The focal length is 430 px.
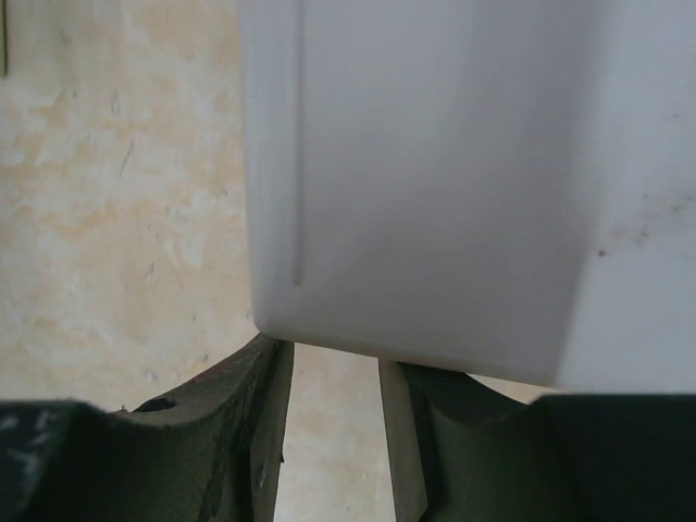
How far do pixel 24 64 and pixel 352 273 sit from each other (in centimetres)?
22.4

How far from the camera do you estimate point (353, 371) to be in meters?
0.196

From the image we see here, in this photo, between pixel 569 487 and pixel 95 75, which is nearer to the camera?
pixel 569 487

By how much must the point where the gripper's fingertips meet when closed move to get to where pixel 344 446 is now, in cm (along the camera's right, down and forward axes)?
(0.2, 7.0, 6.1)

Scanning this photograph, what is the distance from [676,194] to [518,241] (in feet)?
0.084

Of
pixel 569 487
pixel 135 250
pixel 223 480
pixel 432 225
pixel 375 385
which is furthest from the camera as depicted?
pixel 135 250

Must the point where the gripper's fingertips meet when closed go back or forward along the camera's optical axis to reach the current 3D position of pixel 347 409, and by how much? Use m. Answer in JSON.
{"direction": "forward", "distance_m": 0.054}

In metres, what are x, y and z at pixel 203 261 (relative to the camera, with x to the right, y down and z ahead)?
(-0.070, -0.002, 0.206)

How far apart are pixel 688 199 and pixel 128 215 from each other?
221 millimetres

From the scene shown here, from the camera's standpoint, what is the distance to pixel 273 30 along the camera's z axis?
0.081 m

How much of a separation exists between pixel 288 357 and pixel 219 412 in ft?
0.199

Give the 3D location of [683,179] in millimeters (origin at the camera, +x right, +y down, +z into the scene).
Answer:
(54, -14, 68)

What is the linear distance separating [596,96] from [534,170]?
0.57 inches

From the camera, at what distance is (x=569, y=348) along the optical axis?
0.264 ft

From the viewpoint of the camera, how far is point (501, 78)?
0.236 feet

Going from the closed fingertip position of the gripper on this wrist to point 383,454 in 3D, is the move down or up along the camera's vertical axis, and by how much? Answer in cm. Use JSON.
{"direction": "down", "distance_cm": 7.1}

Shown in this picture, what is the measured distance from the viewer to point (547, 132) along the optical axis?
2.84 inches

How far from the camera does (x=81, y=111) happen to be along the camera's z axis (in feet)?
0.673

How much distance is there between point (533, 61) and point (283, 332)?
7.5 cm

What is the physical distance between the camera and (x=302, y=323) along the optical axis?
9.8cm

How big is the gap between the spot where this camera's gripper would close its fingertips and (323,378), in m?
0.064

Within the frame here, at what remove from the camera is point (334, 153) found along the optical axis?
8.5 cm

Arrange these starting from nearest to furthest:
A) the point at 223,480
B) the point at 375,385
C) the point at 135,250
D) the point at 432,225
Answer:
the point at 223,480 < the point at 432,225 < the point at 375,385 < the point at 135,250

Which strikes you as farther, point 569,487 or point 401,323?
point 401,323

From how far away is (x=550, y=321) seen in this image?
0.264 feet

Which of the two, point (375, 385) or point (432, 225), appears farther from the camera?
point (375, 385)

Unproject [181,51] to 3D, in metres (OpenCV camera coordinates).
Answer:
(-0.071, -0.090, 0.179)
